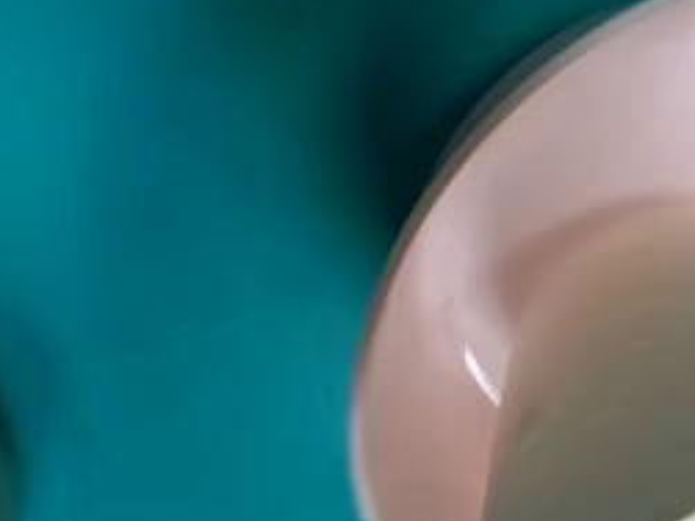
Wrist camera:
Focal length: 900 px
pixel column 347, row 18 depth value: 13.7 cm
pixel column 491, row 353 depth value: 16.0 cm
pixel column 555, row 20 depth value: 13.6 cm
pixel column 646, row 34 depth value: 13.3 cm
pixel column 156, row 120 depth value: 14.4 cm
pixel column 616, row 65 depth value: 13.6 cm
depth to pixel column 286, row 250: 15.2 cm
